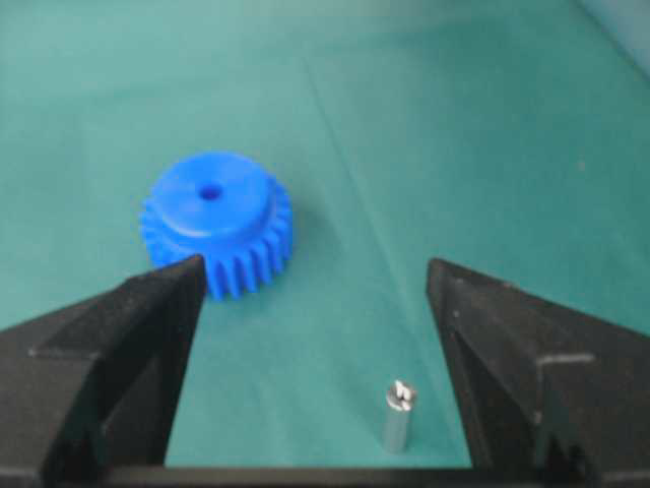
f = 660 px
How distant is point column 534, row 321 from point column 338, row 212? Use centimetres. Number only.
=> 28.1
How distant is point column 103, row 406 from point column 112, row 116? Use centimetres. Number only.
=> 38.4
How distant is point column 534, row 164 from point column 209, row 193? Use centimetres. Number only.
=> 20.2
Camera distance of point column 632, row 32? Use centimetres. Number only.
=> 45.7
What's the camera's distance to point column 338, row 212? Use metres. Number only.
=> 0.386
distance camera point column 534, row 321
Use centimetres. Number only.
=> 10.9
